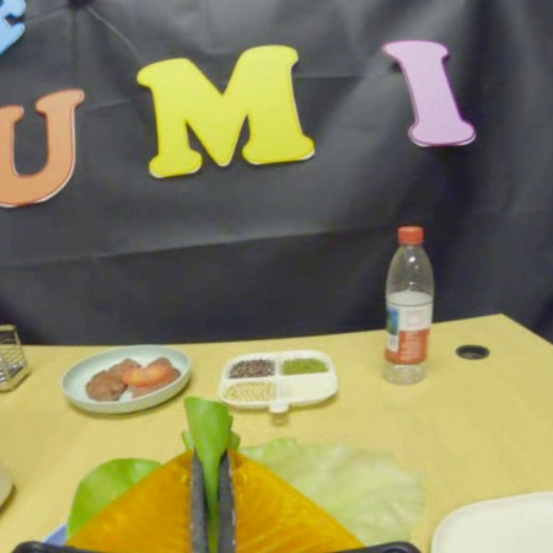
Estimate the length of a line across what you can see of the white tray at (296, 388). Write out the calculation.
Physical size: about 16.2 cm
Opposite edges: (219, 382), (337, 382)
Apparent size = 337 - 219 = 118 px
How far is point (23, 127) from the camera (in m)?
0.80
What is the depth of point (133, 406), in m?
0.48
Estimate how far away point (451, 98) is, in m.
0.69
